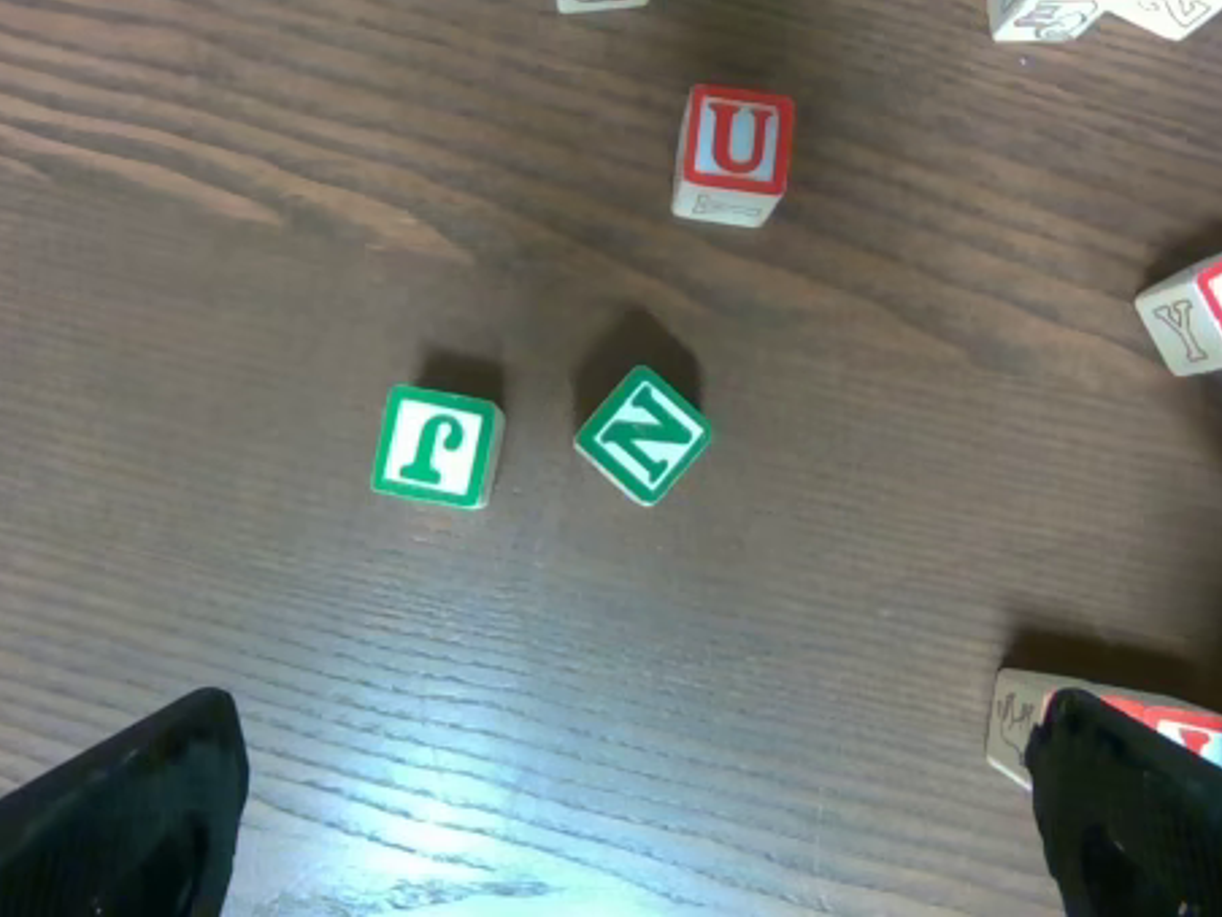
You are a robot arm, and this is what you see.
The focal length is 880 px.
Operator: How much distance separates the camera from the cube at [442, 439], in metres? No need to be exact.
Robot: approximately 0.24 m
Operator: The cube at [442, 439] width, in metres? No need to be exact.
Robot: approximately 0.03 m
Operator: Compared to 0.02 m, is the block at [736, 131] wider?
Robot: yes
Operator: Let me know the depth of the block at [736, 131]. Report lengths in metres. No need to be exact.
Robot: approximately 0.25 m
